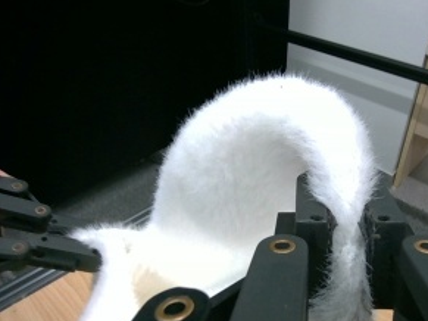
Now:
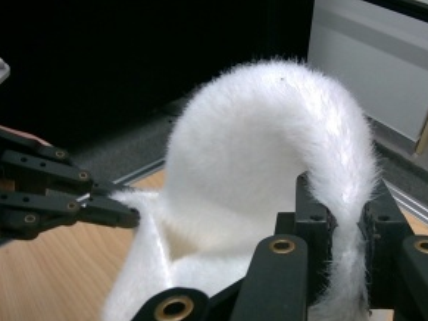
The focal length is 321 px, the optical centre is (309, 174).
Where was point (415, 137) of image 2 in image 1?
[391, 171]
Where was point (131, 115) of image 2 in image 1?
[119, 167]
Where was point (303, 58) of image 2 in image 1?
hidden
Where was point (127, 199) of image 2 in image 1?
moved
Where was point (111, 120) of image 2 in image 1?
[99, 172]
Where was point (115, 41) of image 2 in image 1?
[104, 100]
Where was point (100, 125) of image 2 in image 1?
[89, 179]
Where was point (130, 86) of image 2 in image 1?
[118, 139]
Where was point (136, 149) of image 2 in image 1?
[124, 199]
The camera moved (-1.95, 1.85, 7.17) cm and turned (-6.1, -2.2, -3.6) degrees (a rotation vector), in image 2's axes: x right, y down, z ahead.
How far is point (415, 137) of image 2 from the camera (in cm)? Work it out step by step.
Match in image 1: (391, 171)
Lens distortion: small
Without the rotation = (391, 171) rotated by (6.1, 2.2, 3.6) degrees = (406, 142)
Parallax in x = 406 − 415 = -9 px, too small to triangulate
Estimated depth ≈ 148.6 cm
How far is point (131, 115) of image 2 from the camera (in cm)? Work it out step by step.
Match in image 1: (119, 167)
Lens distortion: small
Without the rotation = (119, 167) rotated by (6.1, 2.2, 3.6) degrees = (135, 122)
Parallax in y = 122 − 115 = 7 px, too small to triangulate
Estimated depth ≈ 142.8 cm
